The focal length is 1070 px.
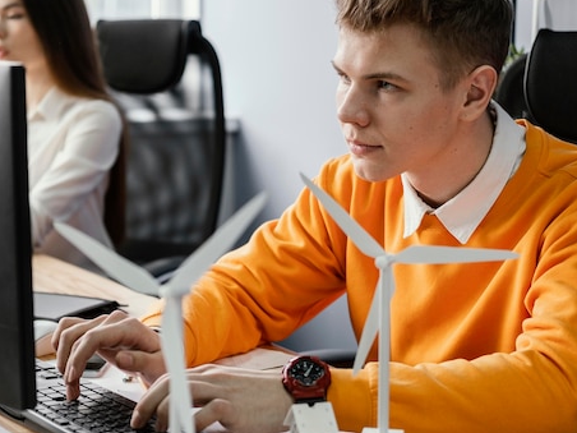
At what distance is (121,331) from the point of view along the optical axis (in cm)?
133

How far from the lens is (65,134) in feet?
8.76

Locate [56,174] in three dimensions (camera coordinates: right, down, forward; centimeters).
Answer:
(-56, -10, 260)

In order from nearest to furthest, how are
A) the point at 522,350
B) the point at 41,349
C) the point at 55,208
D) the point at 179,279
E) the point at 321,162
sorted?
the point at 179,279 → the point at 522,350 → the point at 41,349 → the point at 55,208 → the point at 321,162

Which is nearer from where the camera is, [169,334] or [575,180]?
[169,334]

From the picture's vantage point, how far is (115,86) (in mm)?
2738

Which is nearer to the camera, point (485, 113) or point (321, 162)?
point (485, 113)

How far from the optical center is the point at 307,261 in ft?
5.45

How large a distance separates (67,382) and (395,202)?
57 centimetres

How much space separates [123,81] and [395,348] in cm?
139

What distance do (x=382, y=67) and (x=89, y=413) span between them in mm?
560

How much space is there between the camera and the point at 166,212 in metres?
2.70

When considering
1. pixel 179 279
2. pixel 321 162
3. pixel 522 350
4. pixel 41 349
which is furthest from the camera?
pixel 321 162

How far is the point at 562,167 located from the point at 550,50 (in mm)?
332

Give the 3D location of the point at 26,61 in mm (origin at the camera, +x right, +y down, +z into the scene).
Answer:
(-666, -392, 2705)

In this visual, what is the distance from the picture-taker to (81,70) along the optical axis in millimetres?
2680

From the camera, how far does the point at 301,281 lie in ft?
5.45

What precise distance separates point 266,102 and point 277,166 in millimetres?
221

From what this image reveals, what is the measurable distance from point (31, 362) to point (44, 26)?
1.85 meters

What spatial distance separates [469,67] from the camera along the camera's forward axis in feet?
4.70

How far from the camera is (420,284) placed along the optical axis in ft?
4.96

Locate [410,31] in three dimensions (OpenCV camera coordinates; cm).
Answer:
(16, -24, 138)

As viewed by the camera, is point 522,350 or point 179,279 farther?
point 522,350
